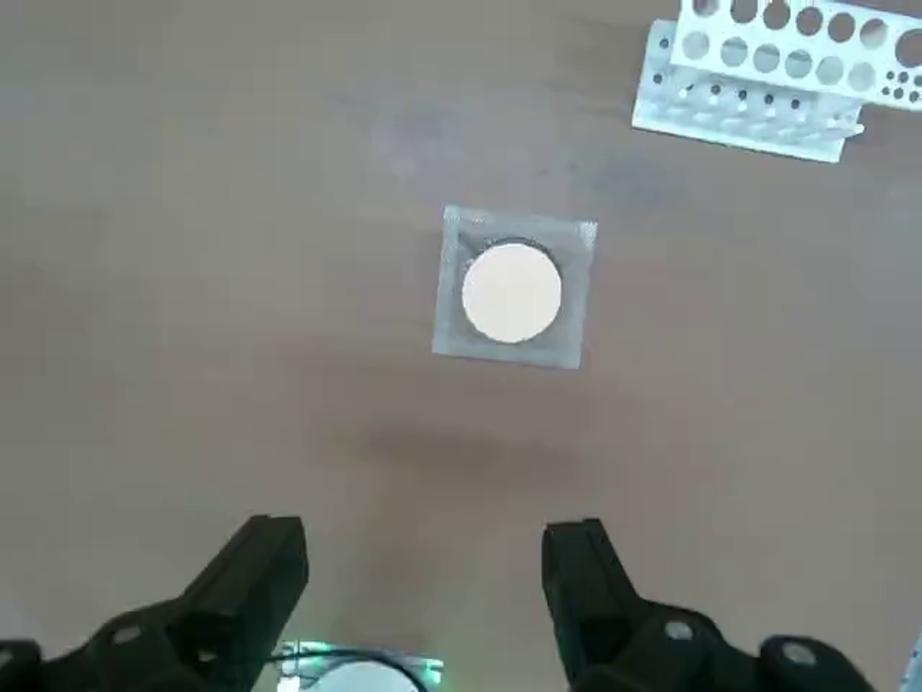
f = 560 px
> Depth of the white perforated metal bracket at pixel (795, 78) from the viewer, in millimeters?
466
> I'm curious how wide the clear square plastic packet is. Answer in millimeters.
126
